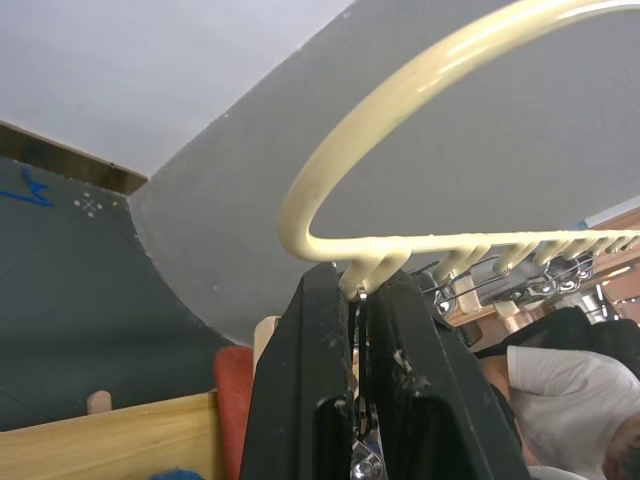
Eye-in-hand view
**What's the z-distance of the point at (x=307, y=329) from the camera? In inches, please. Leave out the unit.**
2.7

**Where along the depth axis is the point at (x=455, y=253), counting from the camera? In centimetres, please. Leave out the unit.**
9.6

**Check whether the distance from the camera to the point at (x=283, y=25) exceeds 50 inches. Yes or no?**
no

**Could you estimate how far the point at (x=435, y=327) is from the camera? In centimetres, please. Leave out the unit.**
6.9

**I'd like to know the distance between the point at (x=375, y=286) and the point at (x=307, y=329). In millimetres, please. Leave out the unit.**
20

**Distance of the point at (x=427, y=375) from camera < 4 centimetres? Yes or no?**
no

